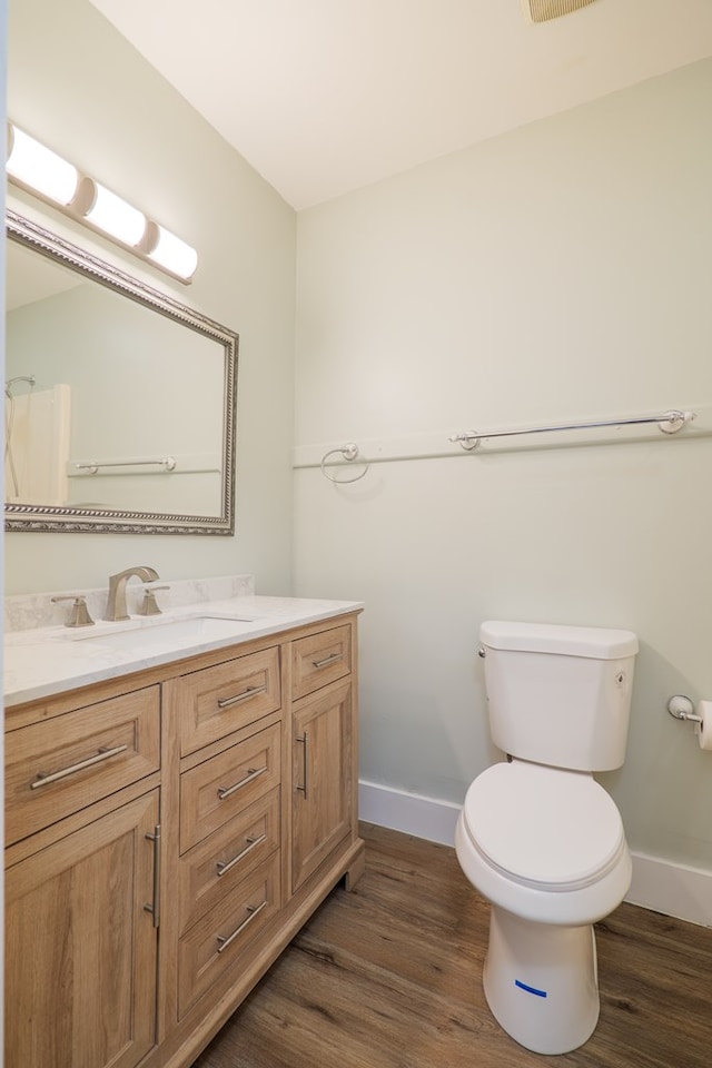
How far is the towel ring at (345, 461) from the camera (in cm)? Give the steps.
Opposite edges: (320, 469), (359, 448)
Actual span: about 17.5 cm
Span in pixels = sqrt((359 - 320)^2 + (469 - 448)^2) = 44 px
Focal length: about 490 px
Depth = focal length * actual span / span in pixels = 490 * 17.5 / 44 = 194.9 cm
